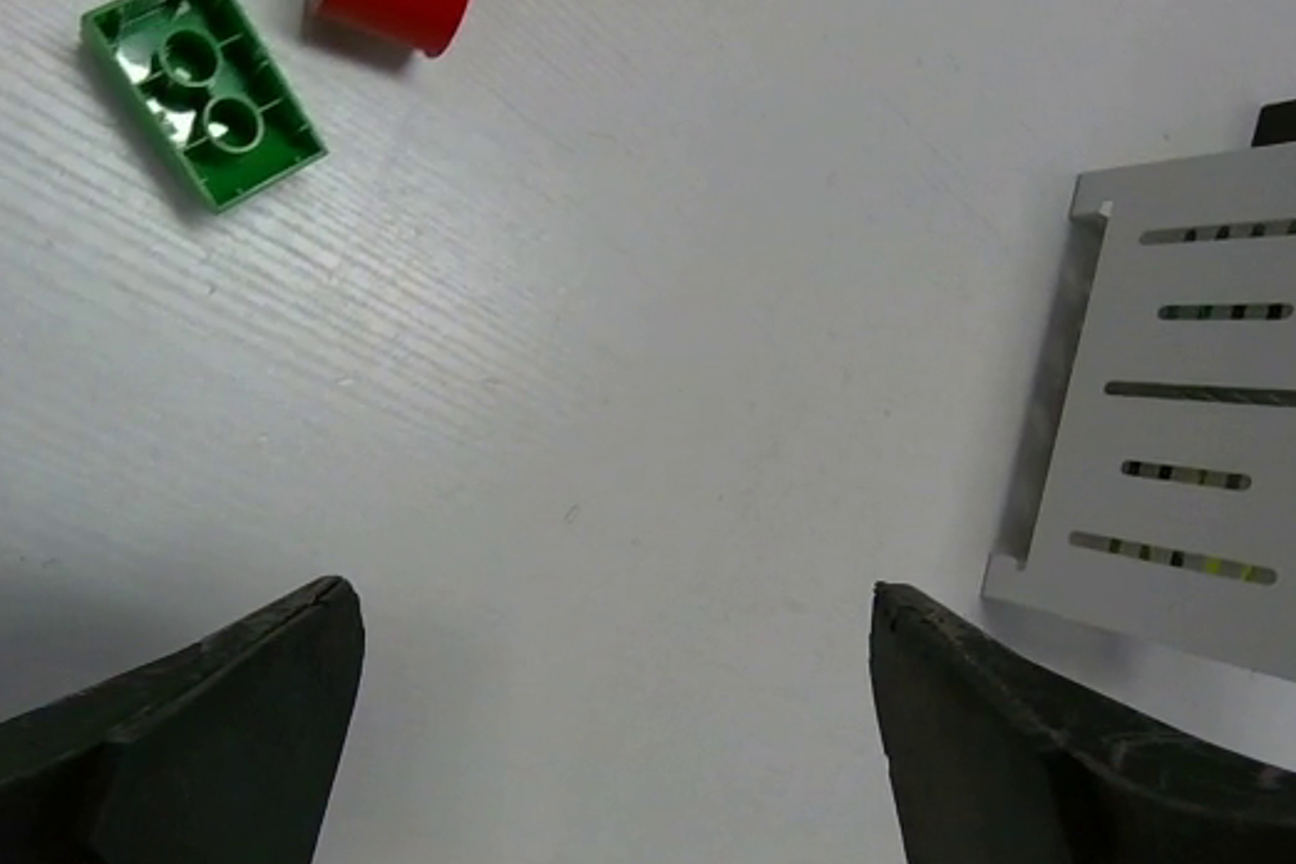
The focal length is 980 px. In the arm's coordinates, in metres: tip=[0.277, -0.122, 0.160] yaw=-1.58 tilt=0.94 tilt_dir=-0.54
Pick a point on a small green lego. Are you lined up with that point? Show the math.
Small green lego: pixel (177, 43)
Where the gripper would land if lowered vertically: (329, 502)
Offset right in the picture ≈ -0.037 m
Offset up in the picture ≈ 0.111 m
Picture right, in the arm's axes = (cos(yaw), sin(yaw)) = (cos(-1.58), sin(-1.58)) = (-0.009, -1.000)
Picture up, in the arm's axes = (-sin(yaw), cos(yaw)) = (1.000, -0.009)
Move = offset right * picture right + offset up * picture up = -0.037 * (-0.009, -1.000) + 0.111 * (1.000, -0.009) = (0.111, 0.036) m
Goal = tip + move = (0.277, -0.122) + (0.111, 0.036) = (0.388, -0.086) m
Length of the move = sqrt(0.111^2 + 0.036^2) = 0.117 m
Lined up (within 0.02 m)? 0.117 >= 0.02, so no
